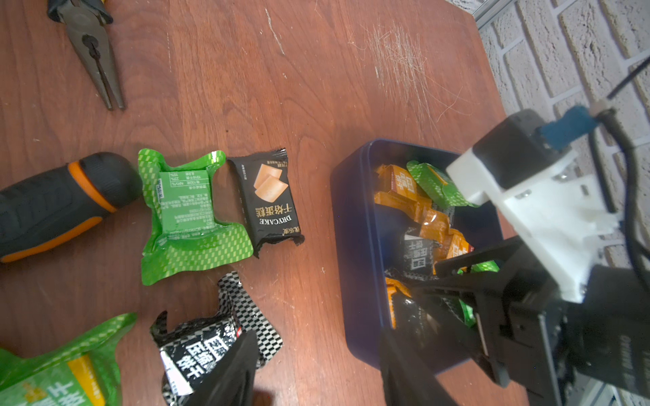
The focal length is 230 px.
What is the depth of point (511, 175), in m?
0.121
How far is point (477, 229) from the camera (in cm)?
27.7
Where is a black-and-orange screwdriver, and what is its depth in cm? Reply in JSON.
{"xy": [59, 202], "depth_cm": 11.9}
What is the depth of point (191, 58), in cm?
20.2
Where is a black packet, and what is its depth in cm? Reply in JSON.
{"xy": [267, 199], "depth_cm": 18.9}
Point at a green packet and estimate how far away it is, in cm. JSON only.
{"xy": [193, 243], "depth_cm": 15.5}
